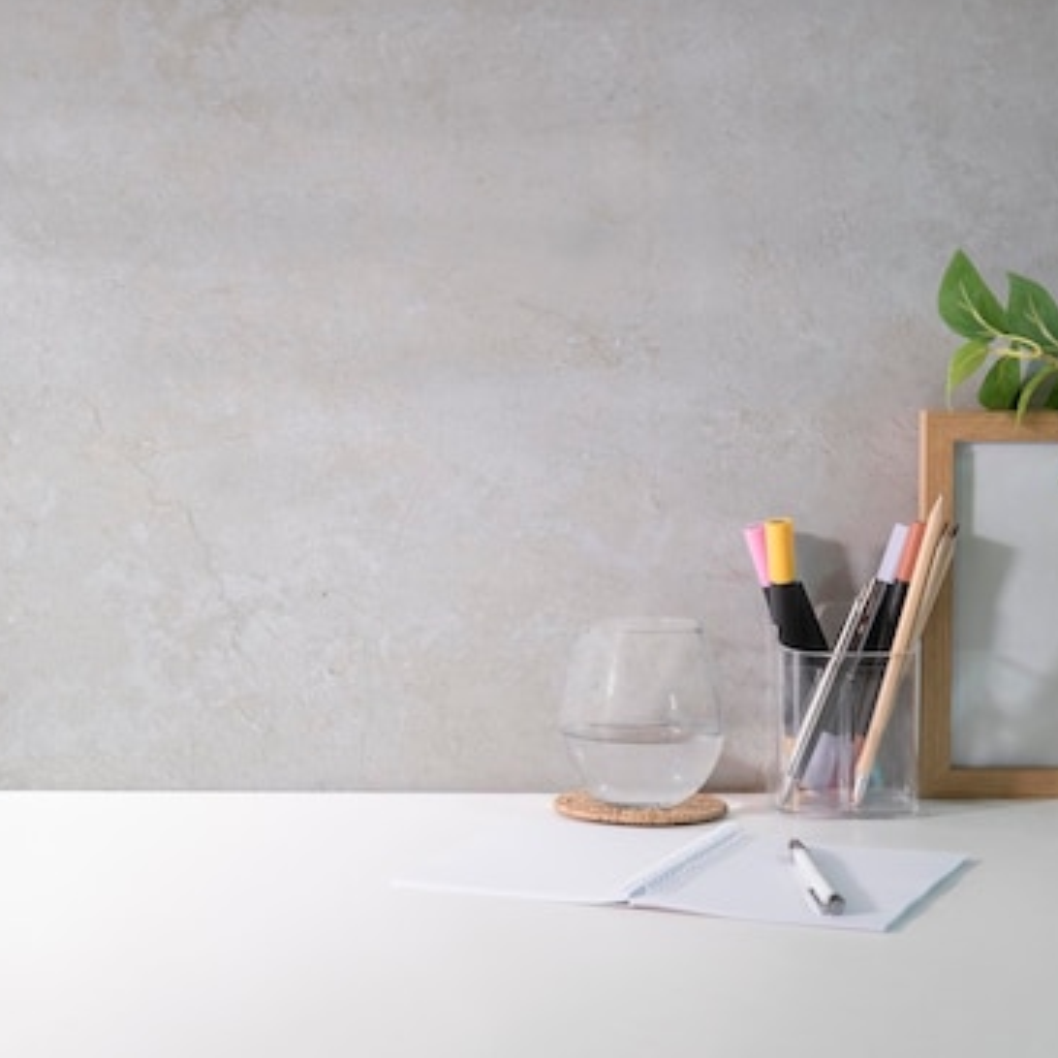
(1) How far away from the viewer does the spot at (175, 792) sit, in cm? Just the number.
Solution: 182.5
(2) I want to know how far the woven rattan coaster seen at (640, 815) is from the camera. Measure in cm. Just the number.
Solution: 169.7
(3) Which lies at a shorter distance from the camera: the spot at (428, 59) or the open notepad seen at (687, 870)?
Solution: open notepad seen at (687, 870)
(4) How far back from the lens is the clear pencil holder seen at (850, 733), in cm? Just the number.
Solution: 172.4
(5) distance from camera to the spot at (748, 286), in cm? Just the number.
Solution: 180.1
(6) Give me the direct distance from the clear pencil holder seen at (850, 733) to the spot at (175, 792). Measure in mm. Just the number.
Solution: 408
